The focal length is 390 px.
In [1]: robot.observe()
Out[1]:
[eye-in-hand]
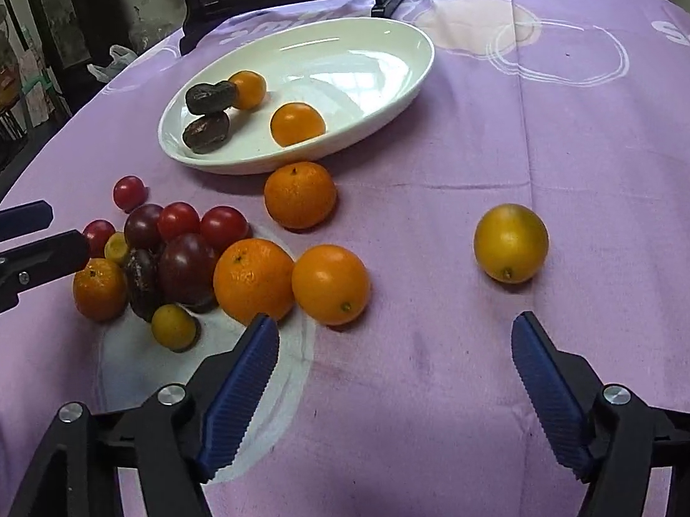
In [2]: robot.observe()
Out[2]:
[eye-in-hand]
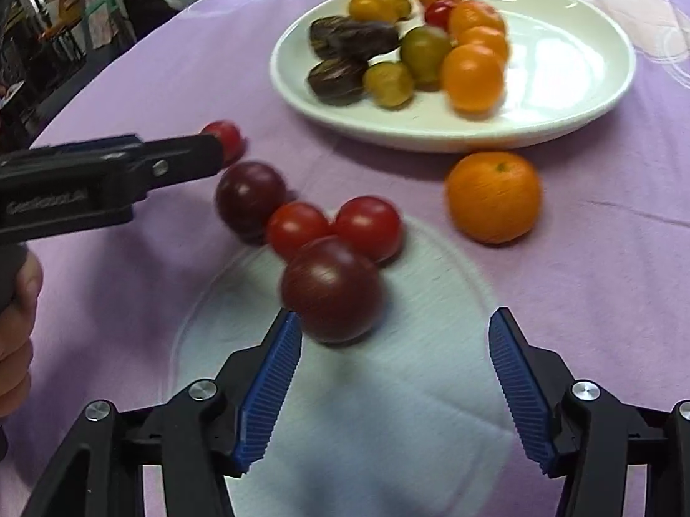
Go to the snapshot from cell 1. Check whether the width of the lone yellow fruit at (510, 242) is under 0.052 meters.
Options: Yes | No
Yes
